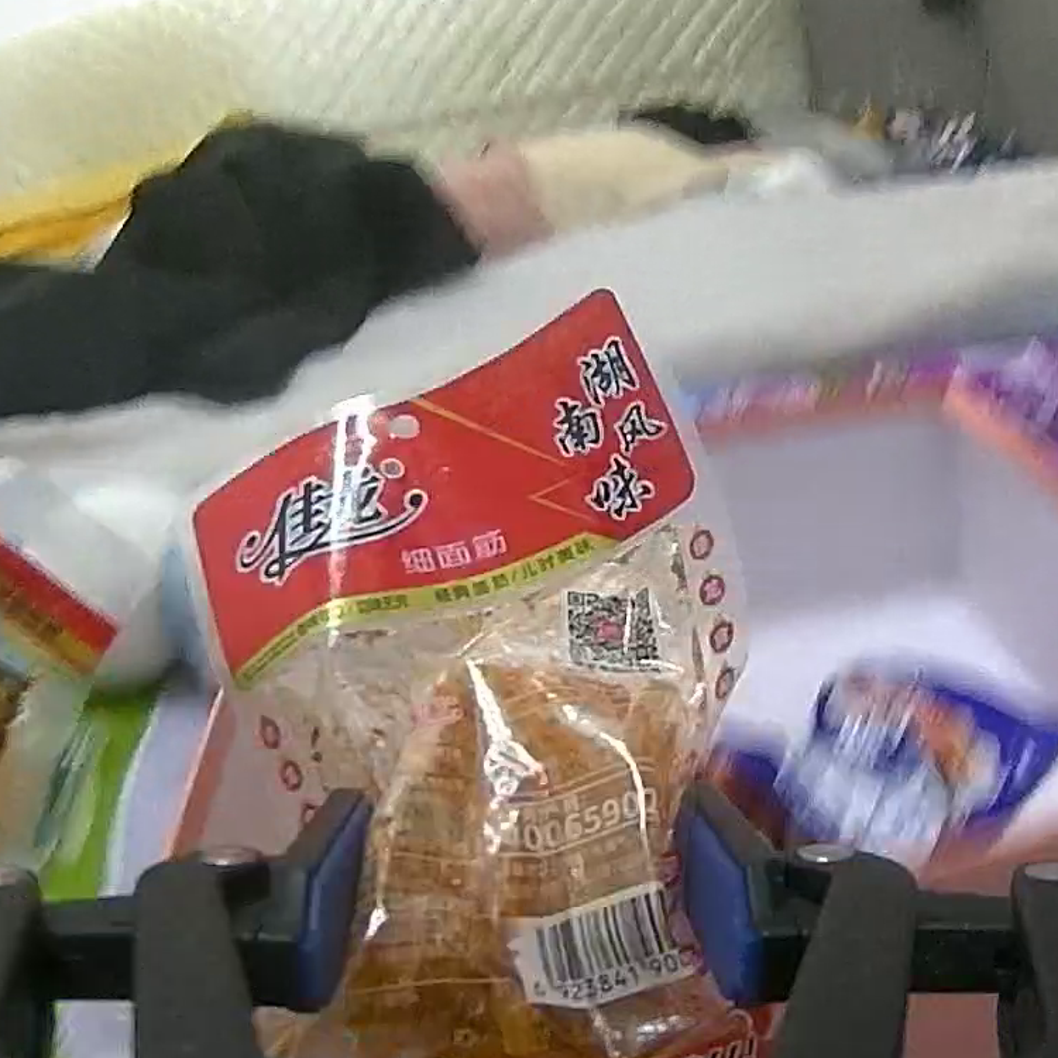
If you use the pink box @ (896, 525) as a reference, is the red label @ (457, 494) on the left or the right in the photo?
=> Left
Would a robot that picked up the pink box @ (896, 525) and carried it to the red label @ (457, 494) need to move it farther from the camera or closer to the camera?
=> Closer
